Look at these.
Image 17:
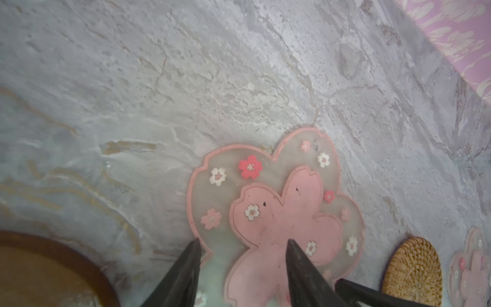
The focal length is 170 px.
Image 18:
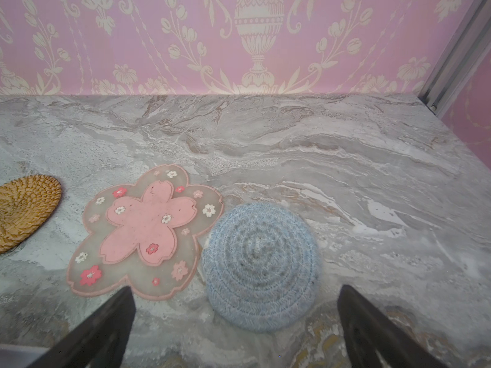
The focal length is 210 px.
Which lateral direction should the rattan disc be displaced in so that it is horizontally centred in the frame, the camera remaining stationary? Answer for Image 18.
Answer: right
